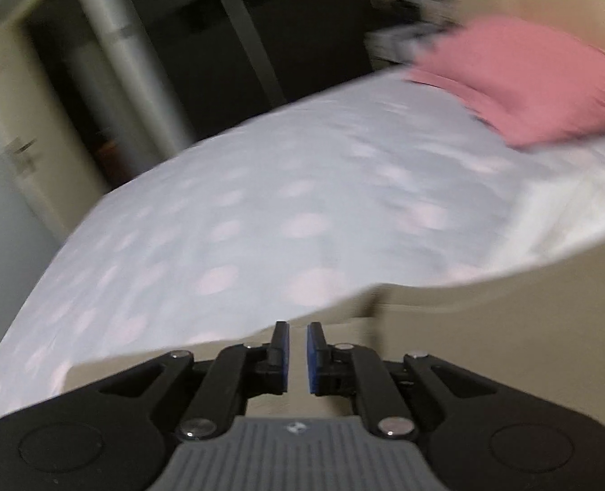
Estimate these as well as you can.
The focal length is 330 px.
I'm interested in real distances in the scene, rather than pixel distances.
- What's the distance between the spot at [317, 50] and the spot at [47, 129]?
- 80.4 inches.
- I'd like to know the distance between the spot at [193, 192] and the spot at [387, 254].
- 16.6 inches.
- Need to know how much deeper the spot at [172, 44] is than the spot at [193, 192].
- 47.2 inches.
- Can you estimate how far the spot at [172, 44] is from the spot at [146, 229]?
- 75.0 inches.
